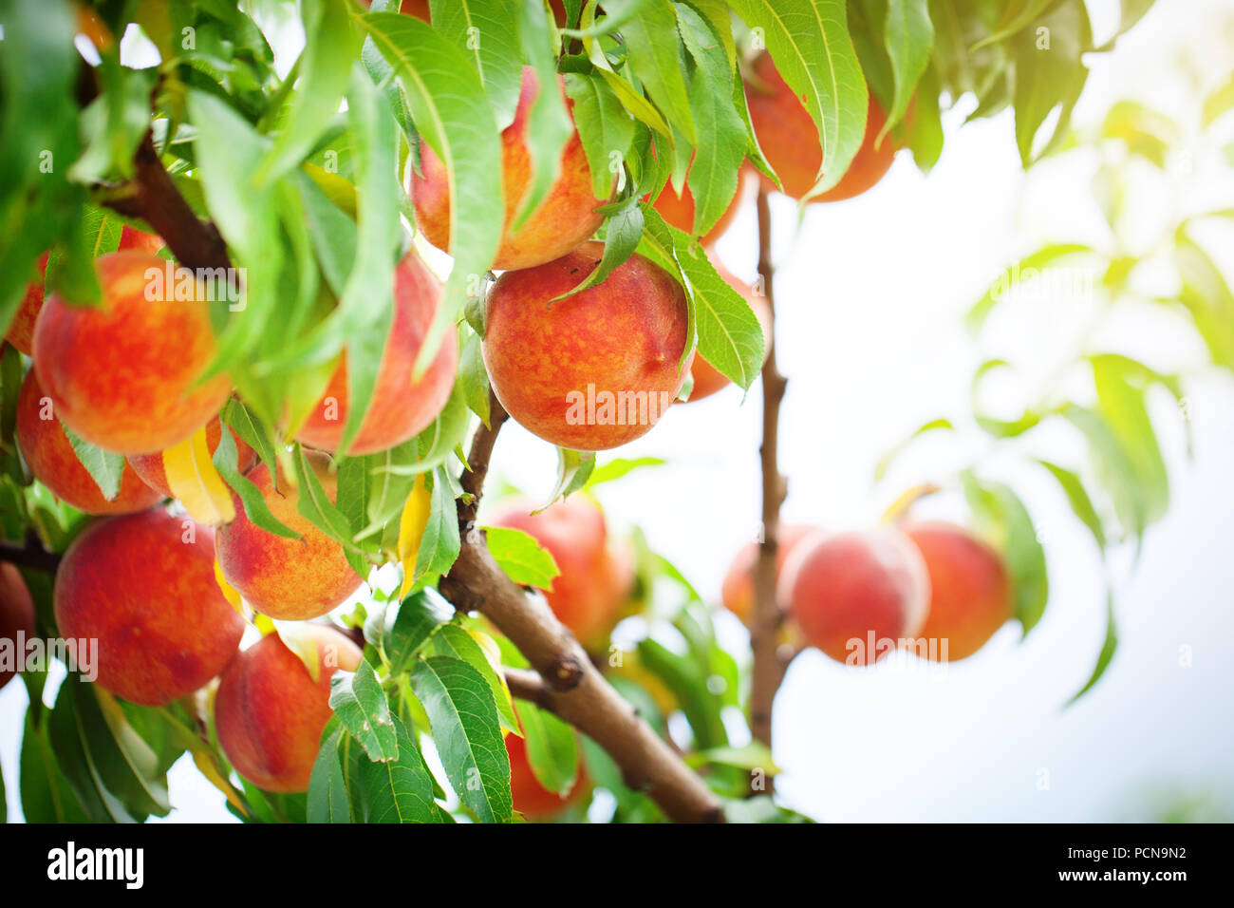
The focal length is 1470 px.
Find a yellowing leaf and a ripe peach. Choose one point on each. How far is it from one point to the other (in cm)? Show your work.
Yellowing leaf: pixel (412, 530), depth ≈ 51.3 cm
Ripe peach: pixel (587, 349), depth ≈ 51.1 cm
Gap in the image plane ≈ 8.8 cm
Depth gap = 51.3 − 51.1 = 0.2 cm
Straight-line distance = √(gap in the image plane² + depth gap²) = √(8.8² + 0.2²) = 8.8 cm
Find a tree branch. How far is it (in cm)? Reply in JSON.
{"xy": [473, 559], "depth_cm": 58.4}
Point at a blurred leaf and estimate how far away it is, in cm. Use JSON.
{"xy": [1103, 652], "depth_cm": 85.5}
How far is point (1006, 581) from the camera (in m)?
0.95
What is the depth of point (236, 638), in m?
0.66
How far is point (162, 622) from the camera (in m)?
0.63
